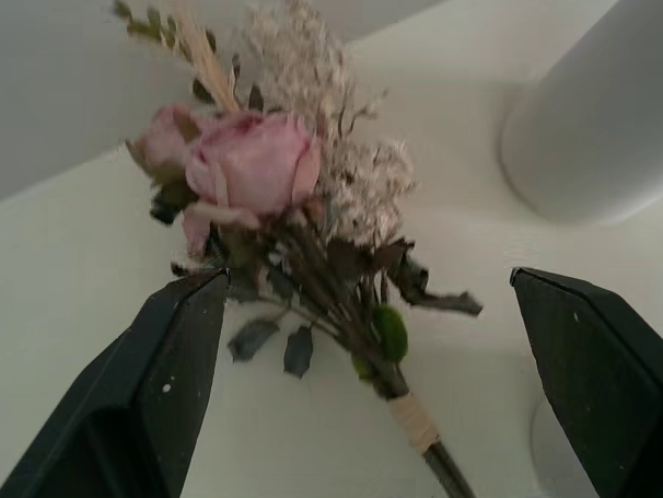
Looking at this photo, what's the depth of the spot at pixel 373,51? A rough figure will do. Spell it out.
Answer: Twenty-seven centimetres
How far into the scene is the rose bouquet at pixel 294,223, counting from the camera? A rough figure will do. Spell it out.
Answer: Seventeen centimetres
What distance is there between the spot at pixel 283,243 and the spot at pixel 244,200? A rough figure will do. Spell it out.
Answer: Three centimetres
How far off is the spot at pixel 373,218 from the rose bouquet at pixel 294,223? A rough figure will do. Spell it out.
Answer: Three centimetres
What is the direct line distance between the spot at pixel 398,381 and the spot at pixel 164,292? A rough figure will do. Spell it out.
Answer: Fourteen centimetres
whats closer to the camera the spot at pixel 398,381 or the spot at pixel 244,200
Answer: The spot at pixel 244,200
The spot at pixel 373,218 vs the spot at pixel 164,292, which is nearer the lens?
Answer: The spot at pixel 164,292
